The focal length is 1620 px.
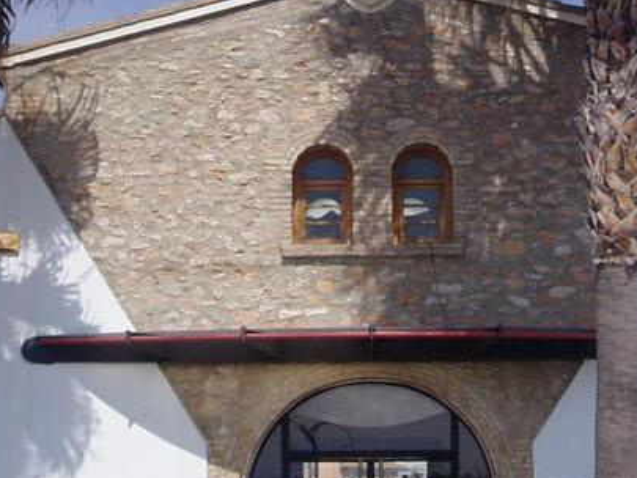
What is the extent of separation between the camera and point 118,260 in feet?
53.3

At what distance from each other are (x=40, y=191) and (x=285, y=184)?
2468 mm

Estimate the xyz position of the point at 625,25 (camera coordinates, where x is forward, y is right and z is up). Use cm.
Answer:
(1345, 257, 178)

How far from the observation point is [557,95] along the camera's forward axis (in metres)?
16.2

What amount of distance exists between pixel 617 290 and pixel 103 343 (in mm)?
5183

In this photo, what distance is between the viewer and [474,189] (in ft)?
52.7

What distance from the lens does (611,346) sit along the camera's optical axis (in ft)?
43.9

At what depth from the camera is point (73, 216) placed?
16333 millimetres

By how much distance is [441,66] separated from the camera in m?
16.3

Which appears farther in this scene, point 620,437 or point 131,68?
point 131,68

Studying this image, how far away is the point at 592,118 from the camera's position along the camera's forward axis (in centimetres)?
1351

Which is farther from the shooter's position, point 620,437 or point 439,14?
point 439,14

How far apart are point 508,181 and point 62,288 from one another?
15.0ft

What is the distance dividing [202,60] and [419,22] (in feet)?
7.36

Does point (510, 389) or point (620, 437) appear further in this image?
point (510, 389)

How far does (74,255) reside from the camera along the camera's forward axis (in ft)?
53.4

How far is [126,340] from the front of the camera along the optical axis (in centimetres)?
1570

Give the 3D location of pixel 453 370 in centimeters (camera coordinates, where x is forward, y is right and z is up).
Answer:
(1591, 133, -128)

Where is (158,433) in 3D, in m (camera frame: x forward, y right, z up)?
(16.04, -1.57, -1.90)

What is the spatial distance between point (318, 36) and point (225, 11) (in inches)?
38.7

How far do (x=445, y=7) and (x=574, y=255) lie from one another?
9.31ft
